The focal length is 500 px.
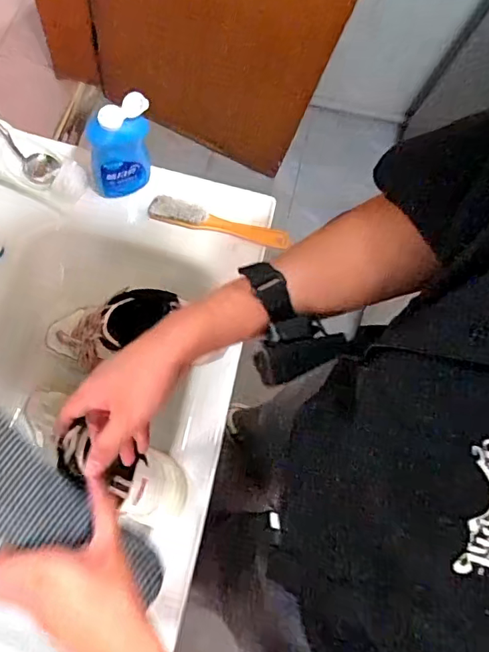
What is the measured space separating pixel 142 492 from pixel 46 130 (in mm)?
1929

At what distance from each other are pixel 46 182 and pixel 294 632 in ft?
2.058

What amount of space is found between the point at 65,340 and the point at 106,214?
213 millimetres

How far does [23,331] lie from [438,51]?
5.360ft

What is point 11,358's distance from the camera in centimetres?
94.8

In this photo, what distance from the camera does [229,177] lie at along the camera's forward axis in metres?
1.807

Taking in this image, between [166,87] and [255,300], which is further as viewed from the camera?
[166,87]

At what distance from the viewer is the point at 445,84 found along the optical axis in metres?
1.580

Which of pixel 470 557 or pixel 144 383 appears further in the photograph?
pixel 144 383

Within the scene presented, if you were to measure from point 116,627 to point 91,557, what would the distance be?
0.049 m

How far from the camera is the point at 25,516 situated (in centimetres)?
43.8

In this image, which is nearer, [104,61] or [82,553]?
[82,553]

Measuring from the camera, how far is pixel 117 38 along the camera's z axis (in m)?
1.331

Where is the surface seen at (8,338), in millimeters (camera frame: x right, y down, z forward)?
(-464, 22, 925)

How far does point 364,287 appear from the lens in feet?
1.379

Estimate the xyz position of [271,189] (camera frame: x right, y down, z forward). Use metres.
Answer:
(0.077, -0.480, 1.733)

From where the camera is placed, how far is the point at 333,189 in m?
1.751

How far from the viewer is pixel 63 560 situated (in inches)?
16.01

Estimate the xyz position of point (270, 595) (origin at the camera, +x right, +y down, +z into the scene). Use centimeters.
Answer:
(1.6, 27.8, 60.8)

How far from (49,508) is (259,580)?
0.945ft

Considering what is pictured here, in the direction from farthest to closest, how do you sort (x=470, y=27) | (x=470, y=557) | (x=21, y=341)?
(x=470, y=27)
(x=21, y=341)
(x=470, y=557)

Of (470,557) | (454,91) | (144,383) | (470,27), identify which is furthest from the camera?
(454,91)

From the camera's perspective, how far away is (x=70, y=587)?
39.9 centimetres
